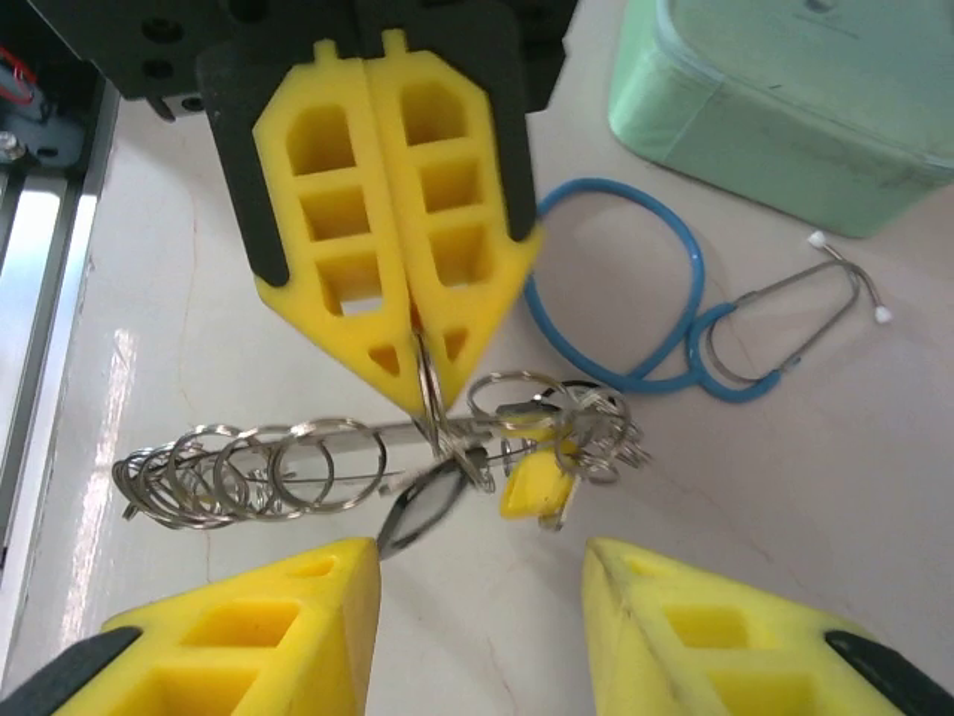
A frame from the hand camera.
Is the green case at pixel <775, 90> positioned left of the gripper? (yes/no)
no
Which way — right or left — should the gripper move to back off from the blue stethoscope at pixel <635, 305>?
left
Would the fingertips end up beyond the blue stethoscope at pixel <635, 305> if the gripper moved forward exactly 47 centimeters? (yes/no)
yes
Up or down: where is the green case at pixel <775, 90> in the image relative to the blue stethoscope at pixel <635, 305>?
up
